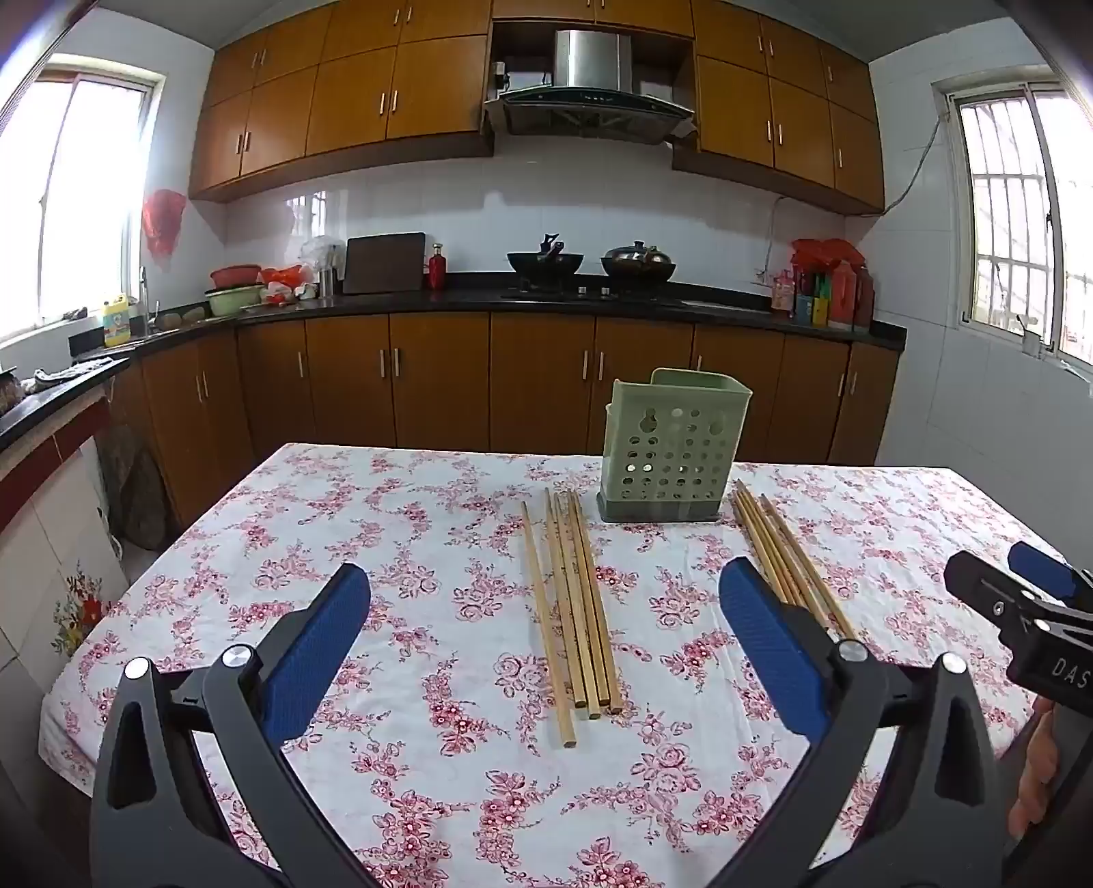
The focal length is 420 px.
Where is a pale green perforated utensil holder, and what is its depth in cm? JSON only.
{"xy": [673, 429], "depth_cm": 37.5}
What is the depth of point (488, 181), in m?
1.75
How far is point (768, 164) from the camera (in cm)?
137.4
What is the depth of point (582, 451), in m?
1.67
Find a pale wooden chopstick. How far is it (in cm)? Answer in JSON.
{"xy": [552, 525], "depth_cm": 40.0}
